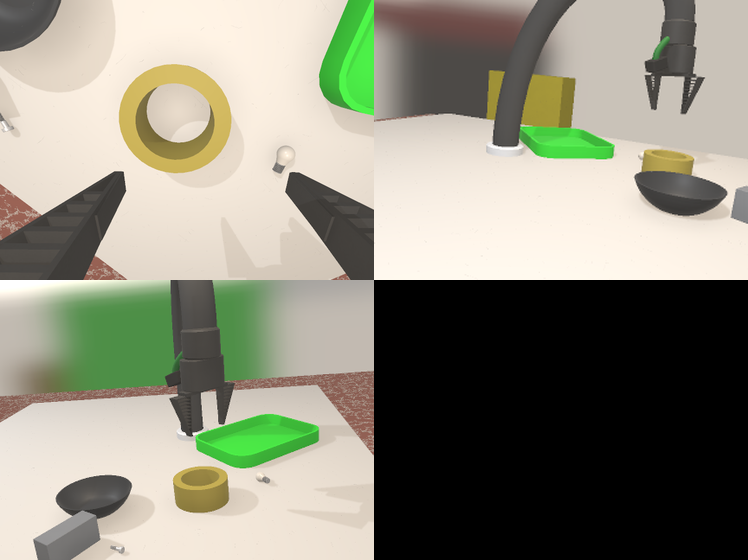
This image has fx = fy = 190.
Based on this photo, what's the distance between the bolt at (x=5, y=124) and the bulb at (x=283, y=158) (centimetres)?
33.7cm or so.

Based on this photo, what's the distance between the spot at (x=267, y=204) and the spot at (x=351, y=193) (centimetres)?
11.2cm or so.

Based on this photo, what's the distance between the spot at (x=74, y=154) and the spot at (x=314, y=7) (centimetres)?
31.8cm or so.

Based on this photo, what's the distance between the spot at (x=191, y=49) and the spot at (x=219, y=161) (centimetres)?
13.9cm or so.

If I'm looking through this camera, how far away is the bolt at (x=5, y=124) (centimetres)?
Estimated at 23.4cm.

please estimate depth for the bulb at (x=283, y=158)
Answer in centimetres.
It's roughly 22.6cm from the lens.

